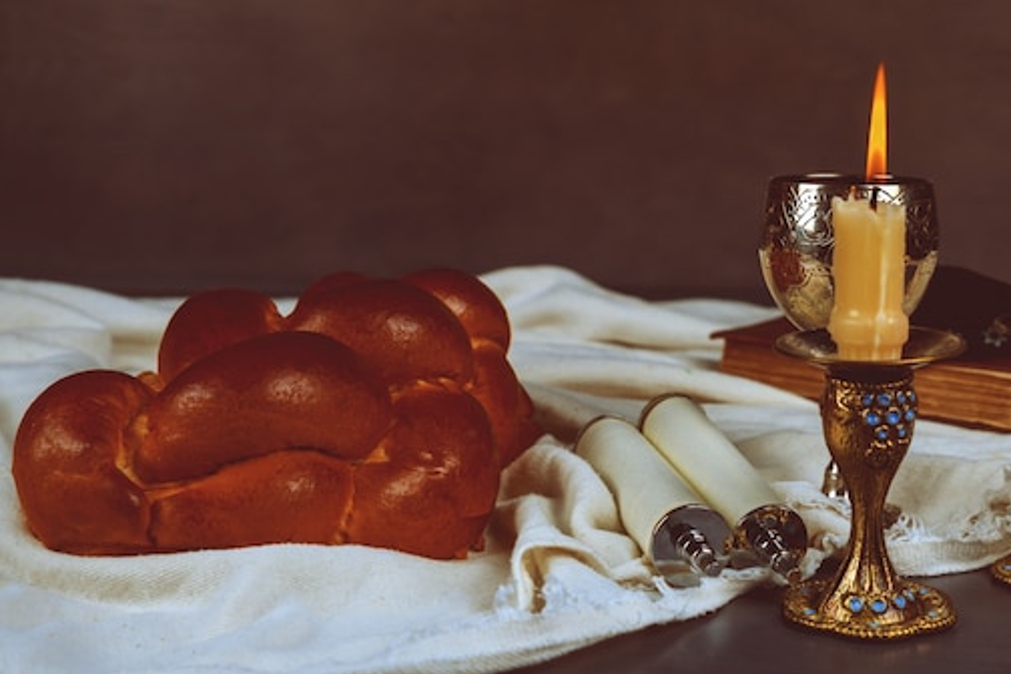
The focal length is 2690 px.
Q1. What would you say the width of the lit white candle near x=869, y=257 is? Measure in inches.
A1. about 1.0 inches

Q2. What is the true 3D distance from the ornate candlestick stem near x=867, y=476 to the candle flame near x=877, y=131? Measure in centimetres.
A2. about 16.9 centimetres

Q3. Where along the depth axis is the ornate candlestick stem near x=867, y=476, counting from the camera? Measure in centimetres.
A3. about 97.5 centimetres

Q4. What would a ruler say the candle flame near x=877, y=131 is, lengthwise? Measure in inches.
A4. about 1.8 inches

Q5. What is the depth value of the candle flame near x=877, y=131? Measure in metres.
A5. about 1.080 metres

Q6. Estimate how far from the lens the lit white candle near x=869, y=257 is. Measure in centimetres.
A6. about 93.9 centimetres

